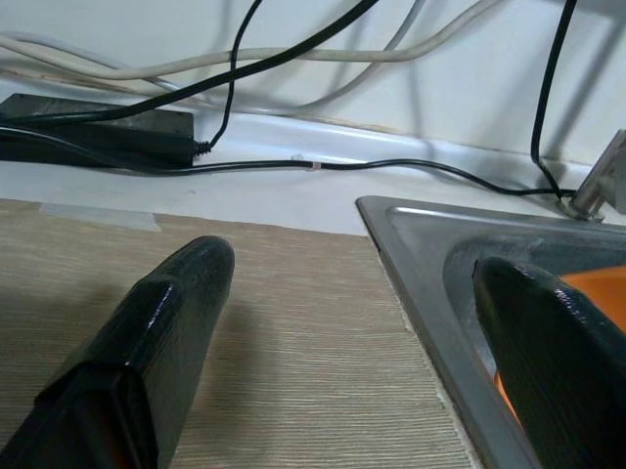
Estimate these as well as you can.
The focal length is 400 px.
[INFO] the beige mat @ (x=292, y=321) camera distance: 8.3 in.
[INFO] measured distance point (x=431, y=330) to the beige mat @ (x=292, y=321): 3.3 in.
[INFO] depth excess of point (x=388, y=136) over point (x=194, y=109): 2.7 in.
[INFO] range point (x=559, y=174) to point (x=388, y=136): 8.4 in.
[INFO] point-to-point distance point (x=385, y=249)–point (x=406, y=417): 5.3 in.
[INFO] depth reading for point (x=431, y=330): 9.0 in.
[INFO] camera-to-point (x=614, y=34) distance: 14.9 in.
